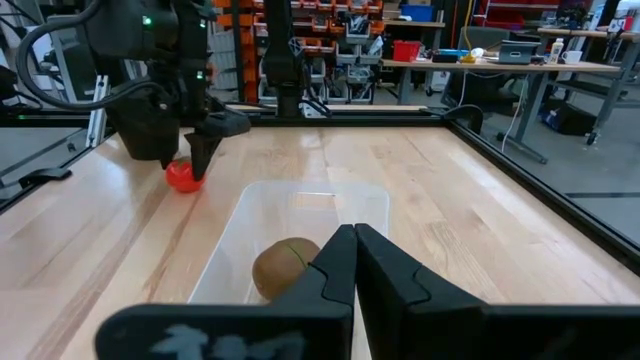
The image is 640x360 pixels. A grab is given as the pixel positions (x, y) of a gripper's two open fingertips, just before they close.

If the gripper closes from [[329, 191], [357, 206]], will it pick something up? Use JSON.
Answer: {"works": false, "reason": "off_balance"}

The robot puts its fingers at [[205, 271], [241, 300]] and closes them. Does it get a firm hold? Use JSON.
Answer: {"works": false, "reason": "off_balance"}

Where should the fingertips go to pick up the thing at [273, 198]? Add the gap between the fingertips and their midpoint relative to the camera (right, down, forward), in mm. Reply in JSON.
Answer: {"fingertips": [[214, 232], [251, 252]], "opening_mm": 49, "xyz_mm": [-84, 58, 304]}

